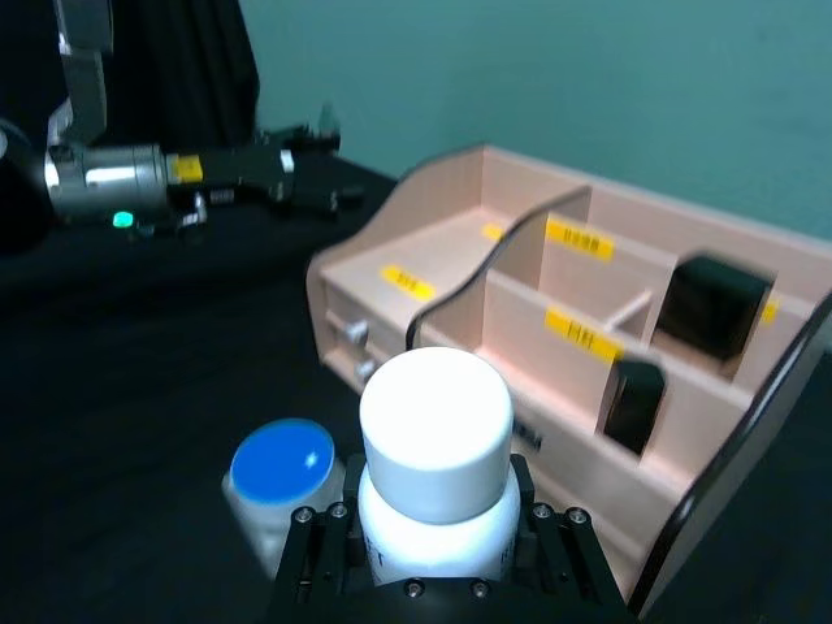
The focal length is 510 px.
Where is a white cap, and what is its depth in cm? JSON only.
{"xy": [466, 432], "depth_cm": 11.3}
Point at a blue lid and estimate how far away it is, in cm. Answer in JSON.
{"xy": [284, 460], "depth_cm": 27.0}
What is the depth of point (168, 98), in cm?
93.2
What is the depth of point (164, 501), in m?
0.31
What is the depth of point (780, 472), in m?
0.31
